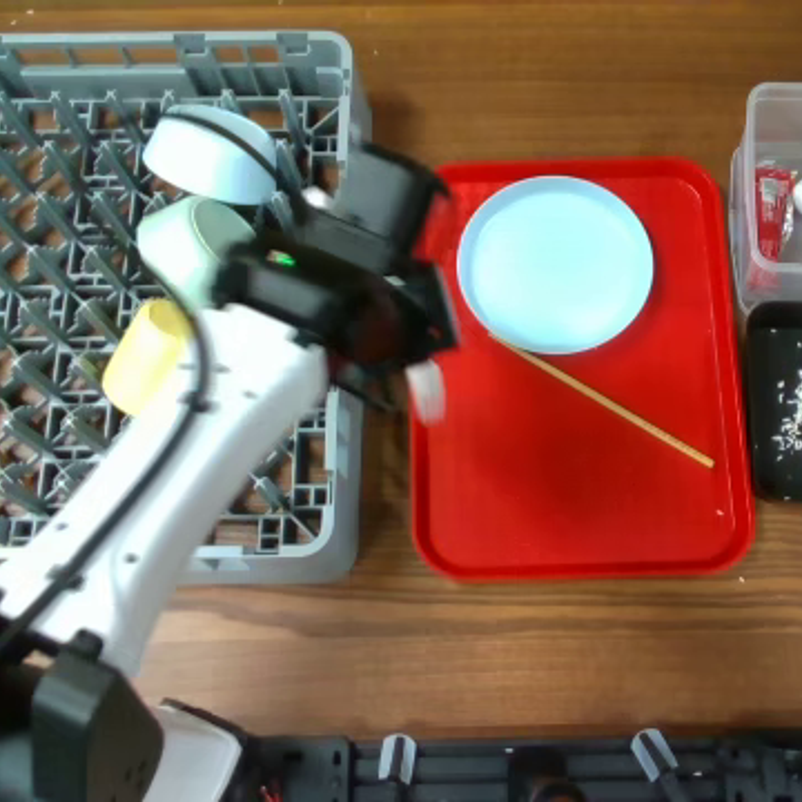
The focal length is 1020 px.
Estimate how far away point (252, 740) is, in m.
0.689
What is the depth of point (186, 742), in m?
0.586
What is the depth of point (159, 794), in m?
0.574
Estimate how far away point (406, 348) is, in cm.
67.8
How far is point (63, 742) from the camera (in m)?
0.399
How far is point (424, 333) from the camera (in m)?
0.690
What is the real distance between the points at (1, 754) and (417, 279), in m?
0.381
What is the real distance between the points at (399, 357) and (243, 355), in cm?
20.5
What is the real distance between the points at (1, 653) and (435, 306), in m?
0.343
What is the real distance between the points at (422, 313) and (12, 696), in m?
0.348
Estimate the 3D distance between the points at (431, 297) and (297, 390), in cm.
20.7
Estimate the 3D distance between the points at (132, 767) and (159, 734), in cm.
2.0
